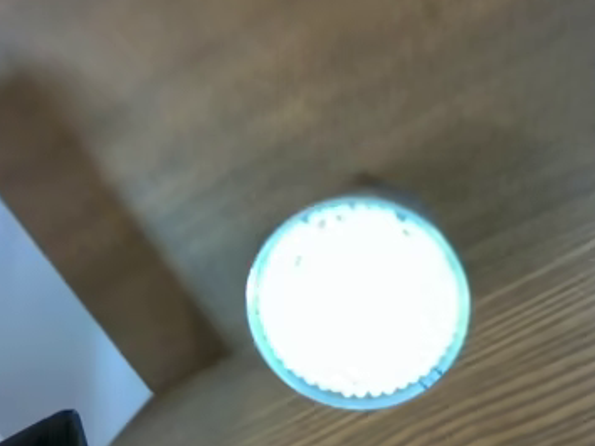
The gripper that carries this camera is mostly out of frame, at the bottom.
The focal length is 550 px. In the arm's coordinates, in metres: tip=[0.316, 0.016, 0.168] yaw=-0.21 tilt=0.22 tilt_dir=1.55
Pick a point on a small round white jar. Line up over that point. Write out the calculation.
Small round white jar: pixel (358, 300)
Spot straight below the gripper: (376, 277)
Offset right in the picture ≈ -0.005 m
Offset up in the picture ≈ -0.008 m
Picture right, in the arm's axes = (cos(yaw), sin(yaw)) = (cos(-0.21), sin(-0.21)) = (0.978, -0.208)
Picture up, in the arm's axes = (-sin(yaw), cos(yaw)) = (0.208, 0.978)
Move = offset right × picture right + offset up × picture up = -0.005 × (0.978, -0.208) + (-0.008) × (0.208, 0.978) = (-0.007, -0.007) m
Goal = tip + move = (0.316, 0.016) + (-0.007, -0.007) = (0.309, 0.009) m
Distance to move = √((-0.007)² + (-0.007)²) = 0.010 m
Lined up to begin with (within 0.02 m)? 0.010 < 0.02, so yes
